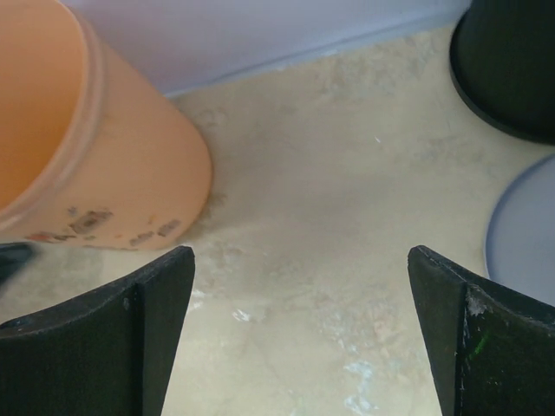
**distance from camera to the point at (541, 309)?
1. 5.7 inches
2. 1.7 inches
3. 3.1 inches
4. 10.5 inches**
3. 3.1 inches

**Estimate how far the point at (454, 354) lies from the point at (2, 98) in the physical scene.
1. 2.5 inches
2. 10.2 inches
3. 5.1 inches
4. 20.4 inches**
4. 20.4 inches

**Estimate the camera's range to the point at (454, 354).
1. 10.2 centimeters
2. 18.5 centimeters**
1. 10.2 centimeters

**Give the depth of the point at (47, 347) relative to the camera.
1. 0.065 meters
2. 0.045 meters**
1. 0.065 meters

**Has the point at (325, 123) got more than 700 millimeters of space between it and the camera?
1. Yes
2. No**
2. No

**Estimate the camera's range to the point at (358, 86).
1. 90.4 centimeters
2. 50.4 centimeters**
2. 50.4 centimeters

